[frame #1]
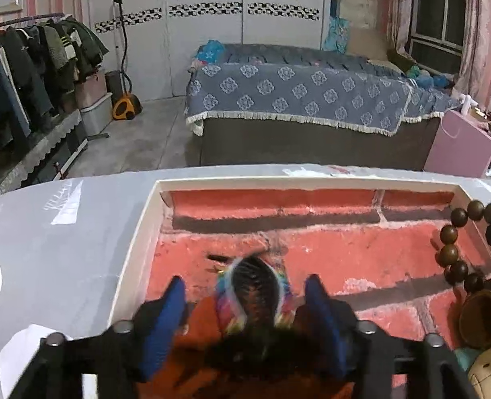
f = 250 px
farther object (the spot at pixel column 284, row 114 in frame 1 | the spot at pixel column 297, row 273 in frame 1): the spot at pixel column 284, row 114 in frame 1
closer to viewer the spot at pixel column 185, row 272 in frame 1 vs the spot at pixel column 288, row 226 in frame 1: the spot at pixel column 185, row 272 in frame 1
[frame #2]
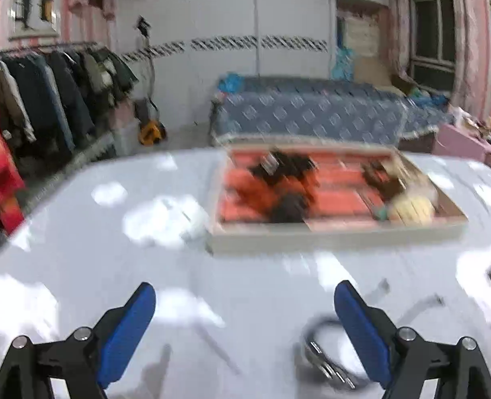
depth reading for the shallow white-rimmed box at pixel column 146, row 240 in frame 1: 17.2cm
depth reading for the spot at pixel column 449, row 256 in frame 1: 15.9cm
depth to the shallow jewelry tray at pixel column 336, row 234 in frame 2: 23.1cm
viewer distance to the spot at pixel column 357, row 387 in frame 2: 12.2cm
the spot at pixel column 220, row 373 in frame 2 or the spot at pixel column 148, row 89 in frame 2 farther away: the spot at pixel column 148, row 89 in frame 2
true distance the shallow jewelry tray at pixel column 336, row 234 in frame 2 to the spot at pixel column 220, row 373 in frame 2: 16.4cm
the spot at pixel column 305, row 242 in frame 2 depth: 23.7cm
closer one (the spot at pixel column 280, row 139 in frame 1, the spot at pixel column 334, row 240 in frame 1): the spot at pixel column 334, row 240 in frame 1
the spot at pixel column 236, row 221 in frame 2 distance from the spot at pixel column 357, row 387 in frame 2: 22.1cm
